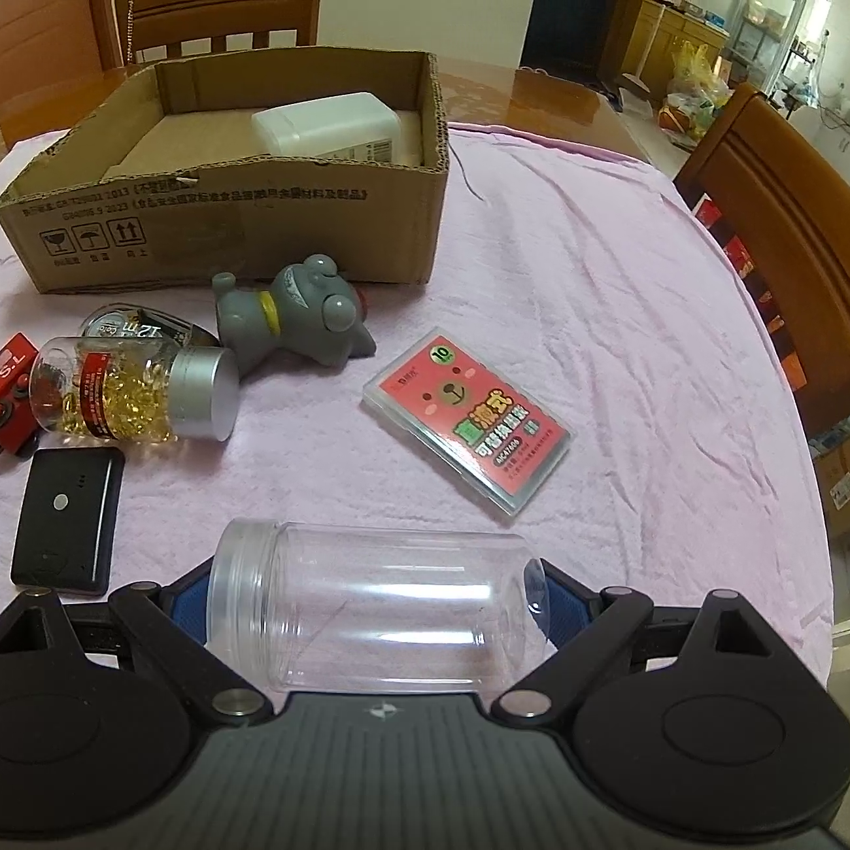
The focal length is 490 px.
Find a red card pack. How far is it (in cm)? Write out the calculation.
Pixel: (481, 423)
Edges: (396, 360), (546, 476)
Span in pixels = √((546 − 396)² + (476 − 360)²) = 190 px
Real span ≈ 8.5 cm
Distance from the camera = focal length × real span / span in pixels = 490 × 8.5 / 190 = 21.9 cm
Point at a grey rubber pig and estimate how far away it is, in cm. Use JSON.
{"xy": [310, 311], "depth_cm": 19.9}
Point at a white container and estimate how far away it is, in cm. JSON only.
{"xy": [354, 125], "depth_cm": 24.2}
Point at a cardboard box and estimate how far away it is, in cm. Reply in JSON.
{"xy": [154, 193], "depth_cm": 18.9}
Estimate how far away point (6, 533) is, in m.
0.176
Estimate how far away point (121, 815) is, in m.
0.033
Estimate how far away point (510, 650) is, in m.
0.109
